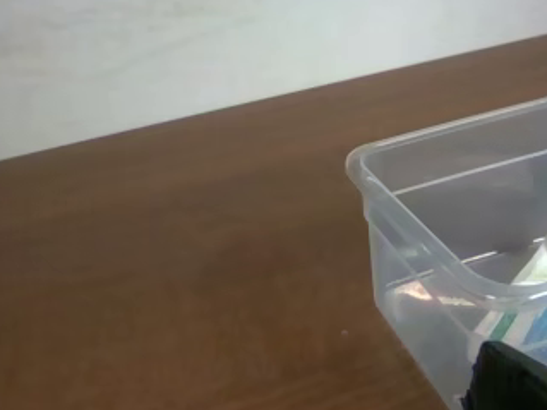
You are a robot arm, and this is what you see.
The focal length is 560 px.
Quick one: depth of the container near 429,263 in cm? Round it. 24
